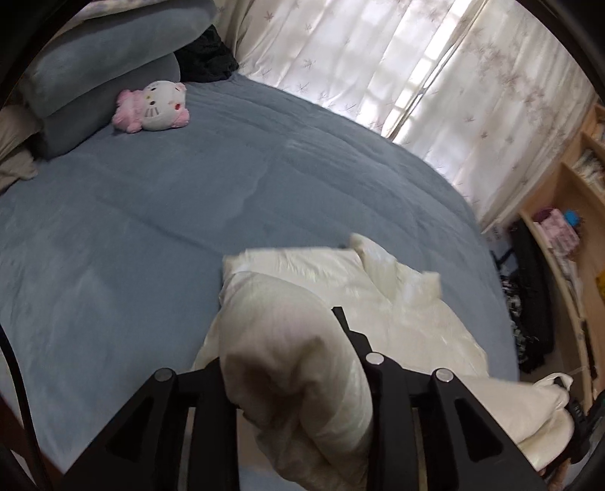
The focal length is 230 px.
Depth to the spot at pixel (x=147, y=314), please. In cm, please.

The depth is 25.3 cm.

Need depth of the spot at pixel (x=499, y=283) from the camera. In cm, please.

The camera is 71.3 cm from the spot at pixel (x=499, y=283).

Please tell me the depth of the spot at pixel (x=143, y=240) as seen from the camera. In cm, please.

Somewhere near 31.0 cm.

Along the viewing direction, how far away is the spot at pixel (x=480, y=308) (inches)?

It's about 21.9 in away.

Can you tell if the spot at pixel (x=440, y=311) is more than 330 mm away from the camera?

Yes.

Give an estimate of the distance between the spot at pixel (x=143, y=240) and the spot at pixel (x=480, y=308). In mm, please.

I'd say 870 mm.

